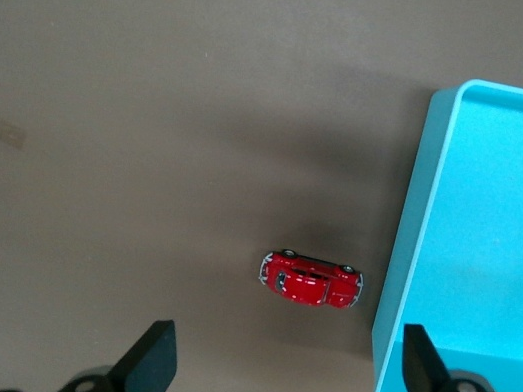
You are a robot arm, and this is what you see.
The toy at (306, 280): how wide?
Answer:
5.0cm
The length of the toy at (306, 280) is what?
Answer:
11.6cm
What's the distance to the toy at (306, 280) from the camera position?
Answer:
41.2cm
